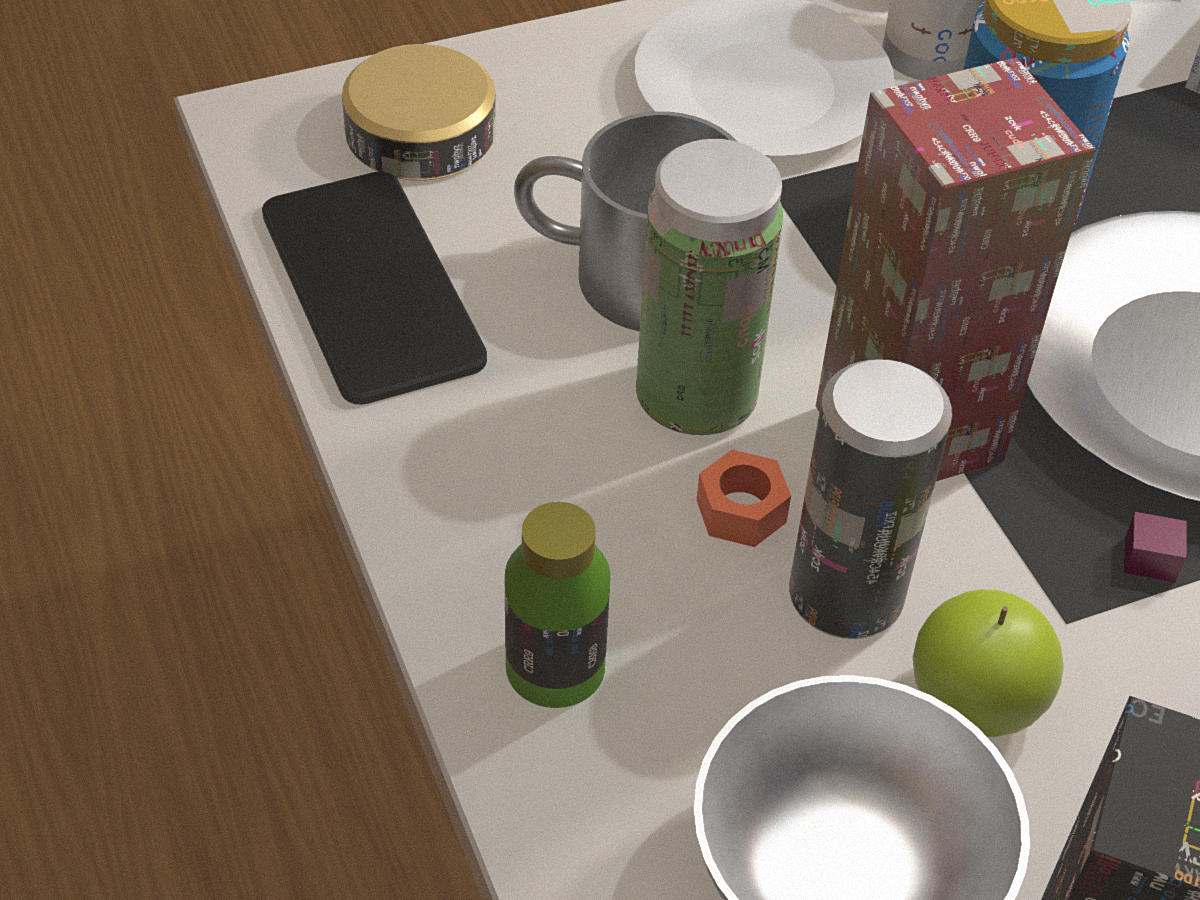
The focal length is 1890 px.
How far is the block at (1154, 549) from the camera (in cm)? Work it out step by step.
True span ≈ 2.8 cm
Endpoints: (1149, 577), (1160, 517)
Apparent span = √((1160 − 1149)² + (577 − 517)²) = 61 px
Depth = focal length × true span / apparent span = 1890 × 2.8 / 61 = 86.8 cm
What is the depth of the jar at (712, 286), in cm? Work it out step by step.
True span ≈ 5.9 cm
Endpoints: (643, 282), (772, 291)
Apparent span = √((772 − 643)² + (291 − 282)²) = 129 px
Depth = focal length × true span / apparent span = 1890 × 5.9 / 129 = 86.4 cm
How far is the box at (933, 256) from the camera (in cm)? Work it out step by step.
True span ≈ 9.5 cm
Endpoints: (846, 231), (1053, 292)
Apparent span = √((1053 − 846)² + (292 − 231)²) = 216 px
Depth = focal length × true span / apparent span = 1890 × 9.5 / 216 = 83.1 cm
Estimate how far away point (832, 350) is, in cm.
90.8
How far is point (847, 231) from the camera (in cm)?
85.6
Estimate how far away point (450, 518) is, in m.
0.894
